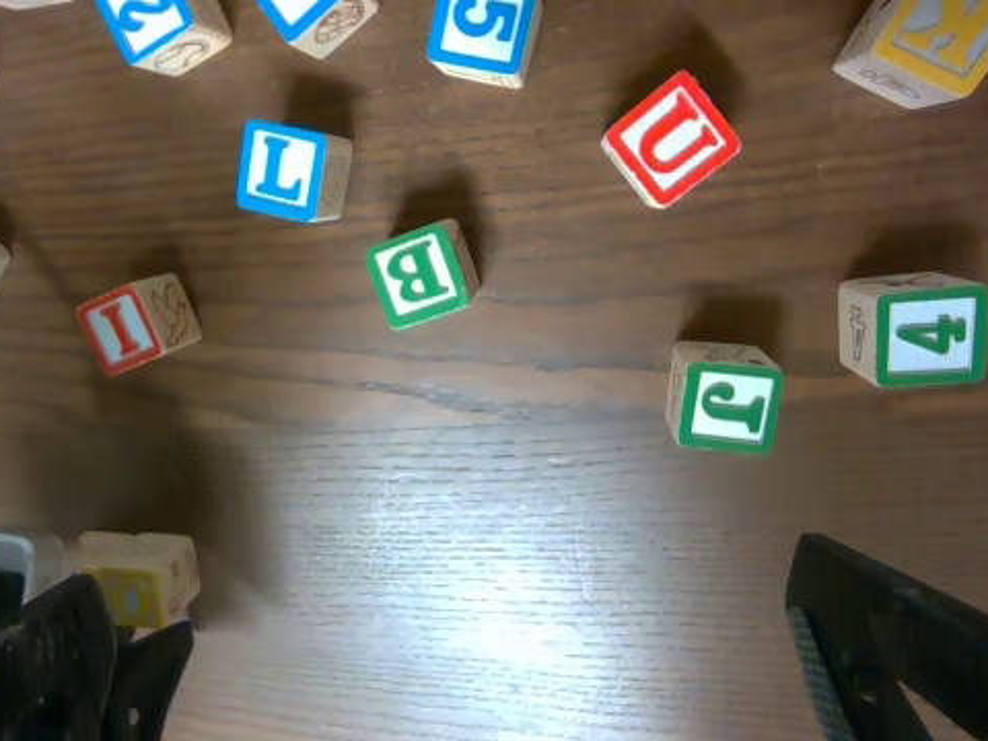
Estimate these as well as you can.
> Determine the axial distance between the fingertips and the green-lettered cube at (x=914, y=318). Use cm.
11.8cm
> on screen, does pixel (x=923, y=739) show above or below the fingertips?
Below
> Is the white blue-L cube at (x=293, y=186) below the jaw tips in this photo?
Nope
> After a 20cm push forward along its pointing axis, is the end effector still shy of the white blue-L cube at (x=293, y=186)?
Nope
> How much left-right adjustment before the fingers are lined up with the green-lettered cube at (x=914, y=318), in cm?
Right: 14.7cm
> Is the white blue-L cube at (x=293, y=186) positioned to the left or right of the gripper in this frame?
Left
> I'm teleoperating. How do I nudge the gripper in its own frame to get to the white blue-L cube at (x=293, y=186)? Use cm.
Left: 4.7cm, up: 3.3cm, forward: 16.3cm
